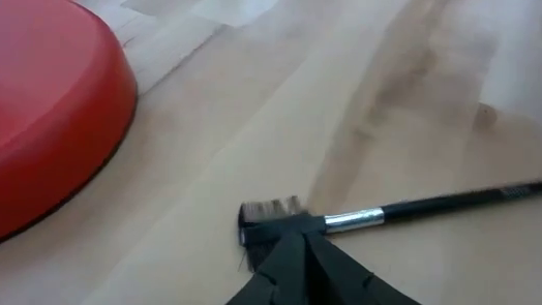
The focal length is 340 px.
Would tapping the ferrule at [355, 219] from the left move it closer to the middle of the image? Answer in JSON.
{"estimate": "no"}
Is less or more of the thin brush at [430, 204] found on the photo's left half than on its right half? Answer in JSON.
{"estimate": "less"}
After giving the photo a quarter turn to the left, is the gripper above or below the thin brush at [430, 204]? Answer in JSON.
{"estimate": "below"}
